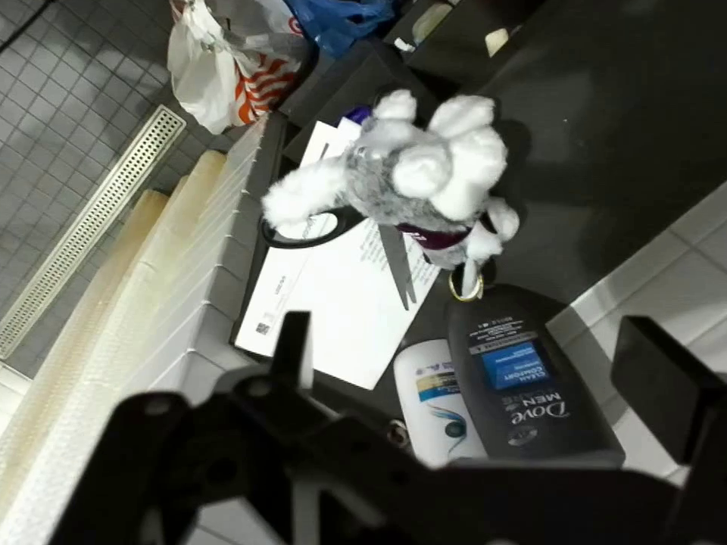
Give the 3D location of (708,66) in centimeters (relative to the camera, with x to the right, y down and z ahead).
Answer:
(25.8, -15.4, 41.6)

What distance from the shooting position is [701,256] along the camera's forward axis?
0.440 m

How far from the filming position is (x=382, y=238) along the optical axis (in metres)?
0.456

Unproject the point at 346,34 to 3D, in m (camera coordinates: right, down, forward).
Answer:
(-0.035, -0.490, 1.142)

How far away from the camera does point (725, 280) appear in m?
0.413

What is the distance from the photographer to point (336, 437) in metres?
0.092

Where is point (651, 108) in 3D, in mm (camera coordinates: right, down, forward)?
(221, -126, 427)

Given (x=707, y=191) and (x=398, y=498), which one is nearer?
(x=398, y=498)

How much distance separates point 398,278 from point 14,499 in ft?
1.331

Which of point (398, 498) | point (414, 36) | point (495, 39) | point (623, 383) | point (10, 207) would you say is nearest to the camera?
point (398, 498)

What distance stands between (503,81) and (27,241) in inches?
54.98

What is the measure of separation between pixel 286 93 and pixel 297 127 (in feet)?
0.255

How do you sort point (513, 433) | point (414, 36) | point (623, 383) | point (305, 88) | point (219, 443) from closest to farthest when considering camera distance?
point (219, 443) < point (623, 383) < point (513, 433) < point (414, 36) < point (305, 88)

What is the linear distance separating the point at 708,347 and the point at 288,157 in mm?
766

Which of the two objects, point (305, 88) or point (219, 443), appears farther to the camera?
point (305, 88)

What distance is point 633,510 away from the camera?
0.282ft

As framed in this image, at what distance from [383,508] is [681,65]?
449 mm

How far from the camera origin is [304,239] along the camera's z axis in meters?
0.459

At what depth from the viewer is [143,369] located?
1.821ft

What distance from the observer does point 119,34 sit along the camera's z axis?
1218mm

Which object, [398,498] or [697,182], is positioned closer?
[398,498]

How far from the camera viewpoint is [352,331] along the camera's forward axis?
49.7cm

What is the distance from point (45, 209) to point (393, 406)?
1.215 m
